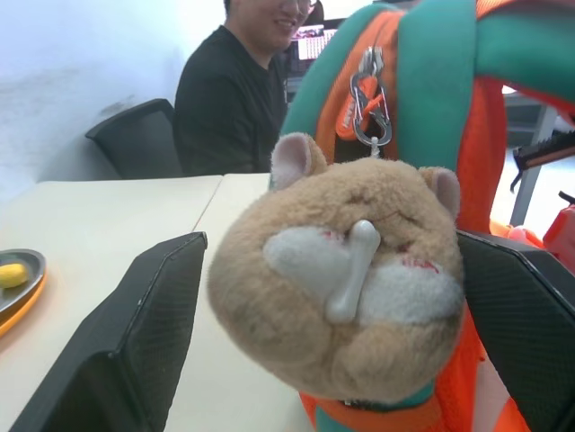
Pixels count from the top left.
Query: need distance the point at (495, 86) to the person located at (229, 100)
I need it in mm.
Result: 775 millimetres.
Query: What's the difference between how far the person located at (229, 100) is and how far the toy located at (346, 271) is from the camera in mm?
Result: 754 millimetres.
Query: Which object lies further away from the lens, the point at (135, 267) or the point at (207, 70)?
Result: The point at (207, 70).
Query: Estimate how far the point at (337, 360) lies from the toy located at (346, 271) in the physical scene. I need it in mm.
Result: 22 millimetres.
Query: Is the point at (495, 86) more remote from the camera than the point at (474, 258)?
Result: Yes.
